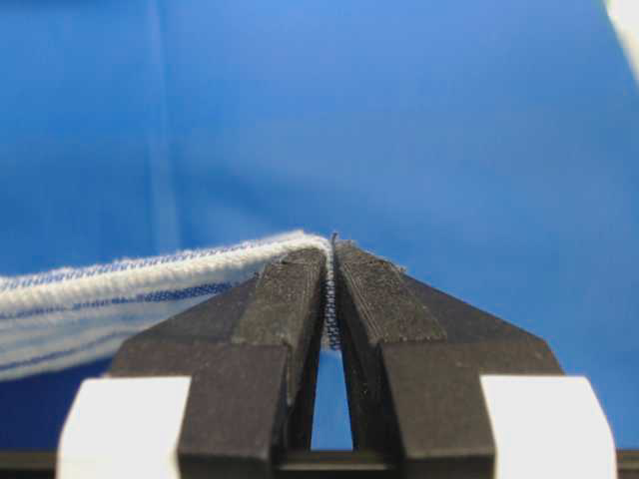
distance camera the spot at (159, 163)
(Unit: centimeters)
Around 30.3 cm.
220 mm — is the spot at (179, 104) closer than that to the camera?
No.
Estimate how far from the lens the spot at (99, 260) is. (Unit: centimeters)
Around 27.7 cm.
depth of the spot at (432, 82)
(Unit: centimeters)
Around 33.9 cm.
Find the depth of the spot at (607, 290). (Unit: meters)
Around 0.291 m.
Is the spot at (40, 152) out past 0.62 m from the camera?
No.
